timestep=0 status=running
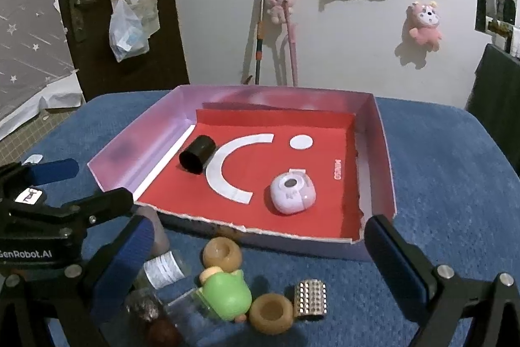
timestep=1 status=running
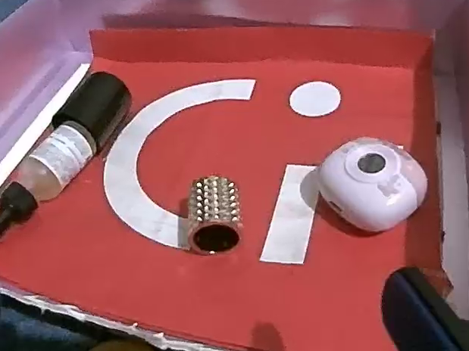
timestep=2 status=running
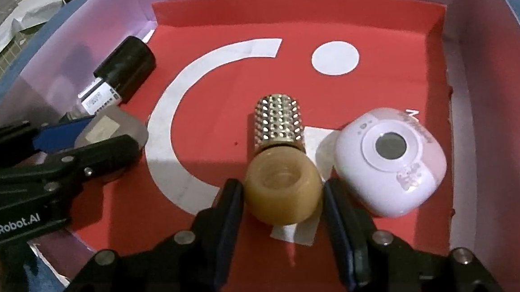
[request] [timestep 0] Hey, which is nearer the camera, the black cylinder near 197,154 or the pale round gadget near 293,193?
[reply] pale round gadget
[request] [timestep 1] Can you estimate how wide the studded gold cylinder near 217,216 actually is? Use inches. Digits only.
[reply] 0.9
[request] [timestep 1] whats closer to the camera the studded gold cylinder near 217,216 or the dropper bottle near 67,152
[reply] studded gold cylinder
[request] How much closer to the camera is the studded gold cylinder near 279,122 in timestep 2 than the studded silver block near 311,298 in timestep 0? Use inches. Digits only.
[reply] 1.2
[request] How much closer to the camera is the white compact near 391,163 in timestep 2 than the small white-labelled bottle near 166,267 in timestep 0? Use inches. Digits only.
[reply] 3.5
